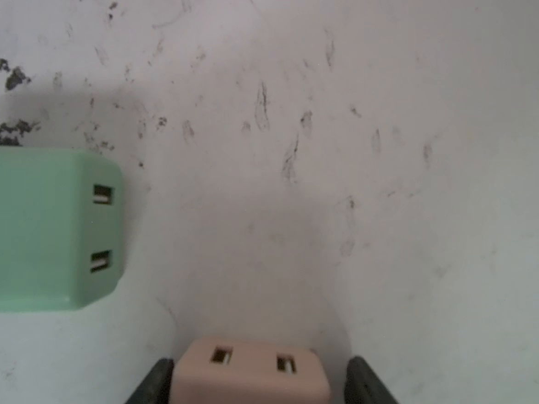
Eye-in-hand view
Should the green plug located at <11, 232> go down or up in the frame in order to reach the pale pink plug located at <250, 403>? down
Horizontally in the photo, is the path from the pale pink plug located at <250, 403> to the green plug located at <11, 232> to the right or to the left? left
